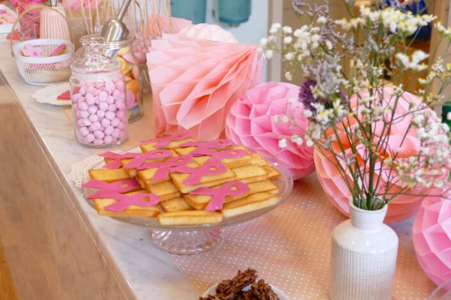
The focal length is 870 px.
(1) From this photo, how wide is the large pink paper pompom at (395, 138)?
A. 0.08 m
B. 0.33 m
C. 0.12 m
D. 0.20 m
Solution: D
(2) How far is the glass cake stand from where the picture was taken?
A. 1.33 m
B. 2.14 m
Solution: A
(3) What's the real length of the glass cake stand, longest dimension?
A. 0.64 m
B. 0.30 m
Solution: B
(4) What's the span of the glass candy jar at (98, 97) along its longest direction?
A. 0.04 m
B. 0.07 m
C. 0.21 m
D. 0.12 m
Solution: C
